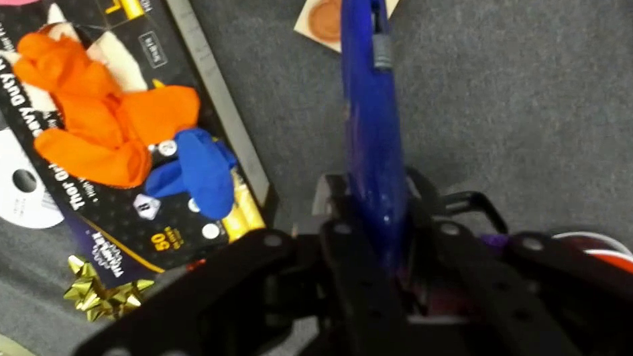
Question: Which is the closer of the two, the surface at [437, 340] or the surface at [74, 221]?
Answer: Pretty sure it's the surface at [437, 340].

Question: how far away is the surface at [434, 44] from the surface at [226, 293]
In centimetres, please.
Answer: It comes to 27.2 cm.

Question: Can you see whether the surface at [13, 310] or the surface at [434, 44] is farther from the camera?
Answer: The surface at [13, 310], by depth.

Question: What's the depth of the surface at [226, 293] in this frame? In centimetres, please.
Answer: Its depth is about 10.0 cm.

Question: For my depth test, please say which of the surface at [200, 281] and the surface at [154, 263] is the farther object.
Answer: That's the surface at [154, 263].

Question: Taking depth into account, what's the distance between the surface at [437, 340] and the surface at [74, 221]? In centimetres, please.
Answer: 30.0 cm or so.

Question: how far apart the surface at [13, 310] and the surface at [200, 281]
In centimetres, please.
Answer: That's roughly 42.5 cm.

